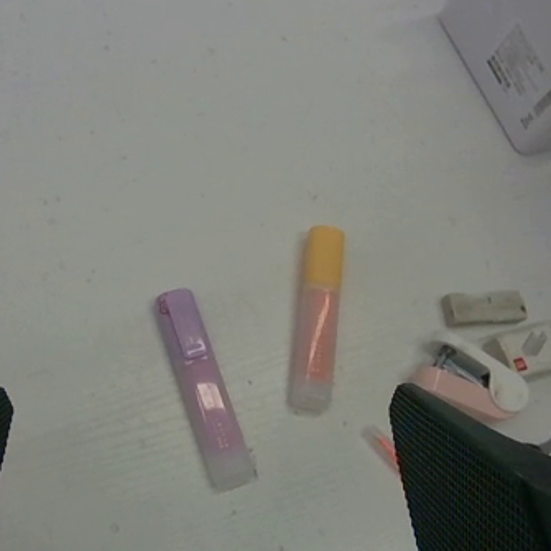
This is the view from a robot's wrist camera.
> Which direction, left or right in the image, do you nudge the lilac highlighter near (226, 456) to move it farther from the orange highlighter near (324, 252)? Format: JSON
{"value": "left"}
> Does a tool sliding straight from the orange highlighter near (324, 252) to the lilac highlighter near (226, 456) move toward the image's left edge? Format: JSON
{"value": "yes"}
